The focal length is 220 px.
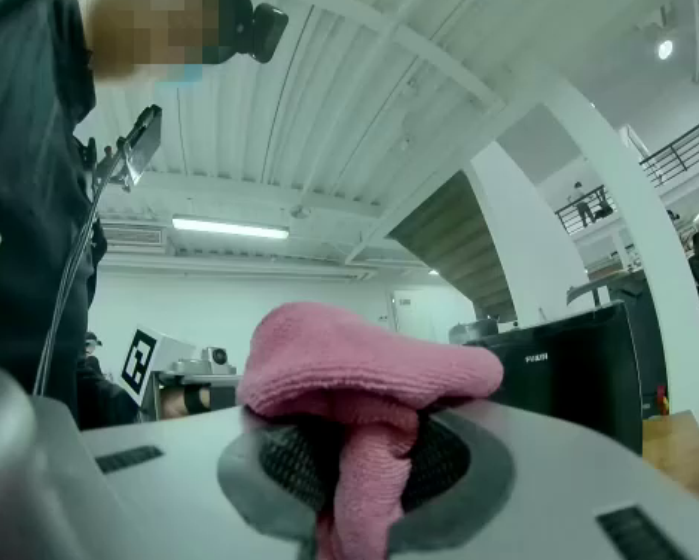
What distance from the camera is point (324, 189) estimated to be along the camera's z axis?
7.718 ft

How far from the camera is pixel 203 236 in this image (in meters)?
2.802

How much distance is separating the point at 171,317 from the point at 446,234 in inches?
154.39

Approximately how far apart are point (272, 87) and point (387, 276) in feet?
12.387

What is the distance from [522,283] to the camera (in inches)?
53.70

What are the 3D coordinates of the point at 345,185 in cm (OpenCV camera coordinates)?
(-4.8, -102.3, 231.7)

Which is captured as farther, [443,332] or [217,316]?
[443,332]

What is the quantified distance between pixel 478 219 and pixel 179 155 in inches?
124.66

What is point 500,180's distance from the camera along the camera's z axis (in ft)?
6.369

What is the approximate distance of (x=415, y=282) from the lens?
4843 mm

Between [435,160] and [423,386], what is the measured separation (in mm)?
2192

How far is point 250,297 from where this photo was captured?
329.0 centimetres

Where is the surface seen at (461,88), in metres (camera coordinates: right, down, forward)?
(0.852, -1.491, 1.290)

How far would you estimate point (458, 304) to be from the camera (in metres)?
5.016

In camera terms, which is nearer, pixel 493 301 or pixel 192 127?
pixel 192 127

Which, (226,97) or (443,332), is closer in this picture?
(226,97)

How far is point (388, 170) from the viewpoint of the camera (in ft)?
7.060
